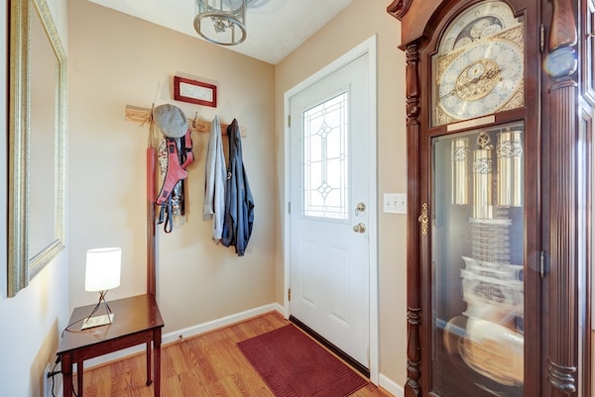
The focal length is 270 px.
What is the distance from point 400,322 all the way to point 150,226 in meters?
1.77

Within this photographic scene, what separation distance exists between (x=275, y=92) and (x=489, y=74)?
2020 mm

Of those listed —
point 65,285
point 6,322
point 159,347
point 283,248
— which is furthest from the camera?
point 283,248

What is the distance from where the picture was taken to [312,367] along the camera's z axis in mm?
1812

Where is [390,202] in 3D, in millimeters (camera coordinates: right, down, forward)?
(540, 21, 1561)

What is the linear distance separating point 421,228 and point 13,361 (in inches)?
58.0

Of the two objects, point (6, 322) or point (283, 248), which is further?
point (283, 248)

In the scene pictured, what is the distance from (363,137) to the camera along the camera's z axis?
173 centimetres

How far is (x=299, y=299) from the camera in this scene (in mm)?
2348

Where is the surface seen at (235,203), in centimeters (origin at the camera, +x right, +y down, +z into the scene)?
(-51, 4, 220)

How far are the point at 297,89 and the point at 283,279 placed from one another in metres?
1.74

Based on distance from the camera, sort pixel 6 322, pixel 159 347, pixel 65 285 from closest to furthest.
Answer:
pixel 6 322 → pixel 159 347 → pixel 65 285

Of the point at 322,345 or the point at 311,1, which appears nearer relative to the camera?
the point at 311,1

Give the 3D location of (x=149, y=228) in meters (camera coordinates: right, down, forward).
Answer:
(-1.08, 0.21, 1.95)

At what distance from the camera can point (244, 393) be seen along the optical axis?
1.59 m

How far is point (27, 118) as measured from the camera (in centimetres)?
93

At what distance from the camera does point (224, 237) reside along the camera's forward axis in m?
2.18

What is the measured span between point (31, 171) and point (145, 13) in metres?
1.48

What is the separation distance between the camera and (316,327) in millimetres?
2159

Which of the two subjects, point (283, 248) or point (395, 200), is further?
point (283, 248)

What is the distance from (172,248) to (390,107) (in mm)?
1841

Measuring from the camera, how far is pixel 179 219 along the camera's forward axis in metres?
2.11

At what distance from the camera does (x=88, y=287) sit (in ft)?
4.38
